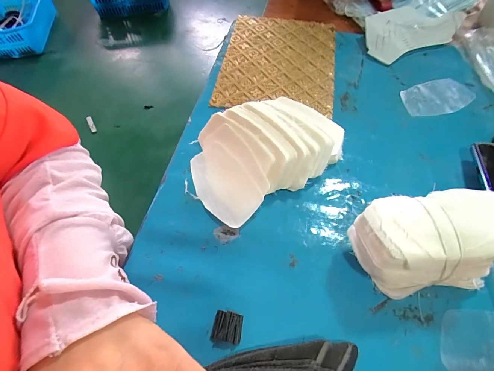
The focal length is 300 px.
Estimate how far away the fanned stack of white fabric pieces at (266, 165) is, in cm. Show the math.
Endpoints: (204, 207), (336, 123)
Physical size ≈ 16.0 cm
Size in pixels = sqrt((336 - 204)^2 + (207 - 123)^2) = 156 px
Distance from the camera = focal length * physical size / size in pixels = 300 * 16.0 / 156 = 30.8 cm
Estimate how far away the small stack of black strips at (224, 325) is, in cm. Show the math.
Endpoints: (228, 310), (224, 344)
Physical size ≈ 2.7 cm
Size in pixels = sqrt((228 - 224)^2 + (344 - 310)^2) = 34 px
Distance from the camera = focal length * physical size / size in pixels = 300 * 2.7 / 34 = 23.8 cm
